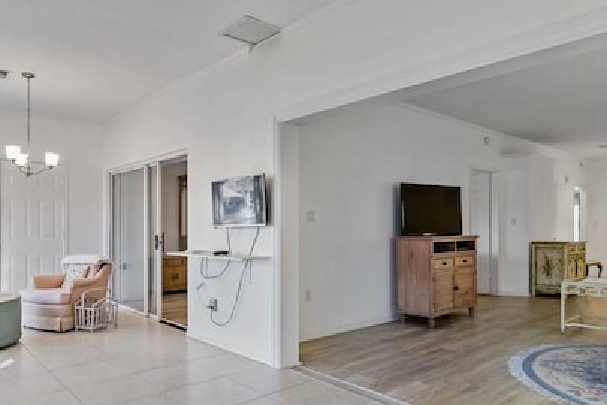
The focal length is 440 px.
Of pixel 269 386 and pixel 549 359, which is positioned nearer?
pixel 269 386

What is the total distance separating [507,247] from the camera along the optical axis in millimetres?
8359

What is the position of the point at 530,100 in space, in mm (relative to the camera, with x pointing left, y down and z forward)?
(-2831, -1256, 6174)

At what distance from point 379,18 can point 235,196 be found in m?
1.91

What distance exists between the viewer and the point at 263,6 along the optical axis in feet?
11.7

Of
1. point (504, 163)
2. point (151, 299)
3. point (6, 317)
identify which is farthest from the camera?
point (504, 163)

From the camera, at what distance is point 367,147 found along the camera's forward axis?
18.6 feet

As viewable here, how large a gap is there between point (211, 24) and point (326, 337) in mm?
3380

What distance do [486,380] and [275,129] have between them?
2707 millimetres

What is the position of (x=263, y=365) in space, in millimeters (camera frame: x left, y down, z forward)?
(363, 1471, 3861)

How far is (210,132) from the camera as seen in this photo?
476 cm

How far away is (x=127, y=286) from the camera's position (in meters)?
6.78

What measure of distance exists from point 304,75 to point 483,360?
2994 mm

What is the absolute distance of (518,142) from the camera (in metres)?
8.63

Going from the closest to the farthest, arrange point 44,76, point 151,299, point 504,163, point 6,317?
1. point 6,317
2. point 44,76
3. point 151,299
4. point 504,163

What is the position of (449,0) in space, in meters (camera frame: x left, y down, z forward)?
(-0.86, -1.20, 2.93)

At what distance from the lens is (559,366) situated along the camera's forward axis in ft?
13.1

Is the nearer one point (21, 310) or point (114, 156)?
point (21, 310)

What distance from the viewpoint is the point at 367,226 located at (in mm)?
5601

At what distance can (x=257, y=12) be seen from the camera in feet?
12.0

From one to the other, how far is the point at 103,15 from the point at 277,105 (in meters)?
1.57

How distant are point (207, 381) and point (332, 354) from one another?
4.51ft

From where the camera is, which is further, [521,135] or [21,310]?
[521,135]
